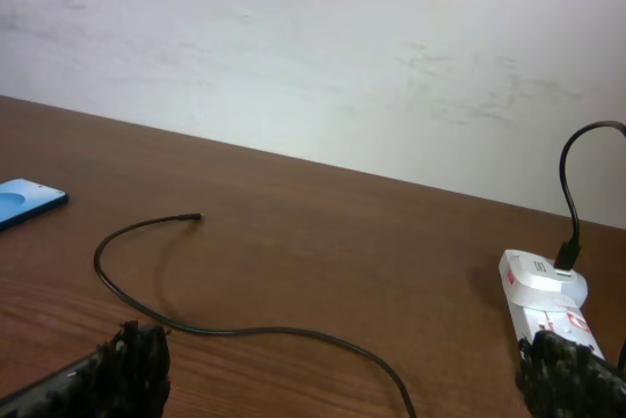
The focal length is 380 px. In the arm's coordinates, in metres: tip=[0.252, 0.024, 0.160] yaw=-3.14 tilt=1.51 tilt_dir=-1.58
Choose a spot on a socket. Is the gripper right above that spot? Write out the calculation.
Socket: at (545, 295)
Where the gripper would land: below the image
Gap right in the image ≈ 0.195 m
Gap up in the image ≈ 0.196 m
Image right, in the arm's axes = (cos(yaw), sin(yaw)) = (cos(-3.14), sin(-3.14)) = (-1.000, -0.002)
Image up, in the arm's axes = (-sin(yaw), cos(yaw)) = (0.002, -1.000)
Move = gap right · image right + gap up · image up = 0.195 · (-1.000, -0.002) + 0.196 · (0.002, -1.000) = (-0.195, -0.196) m
Target = tip + move = (0.252, 0.024) + (-0.195, -0.196) = (0.057, -0.172) m
Length of the move = √((-0.195)² + (-0.196)²) = 0.276 m
Lined up (within 0.02 m)? 0.276 ≥ 0.02, so no
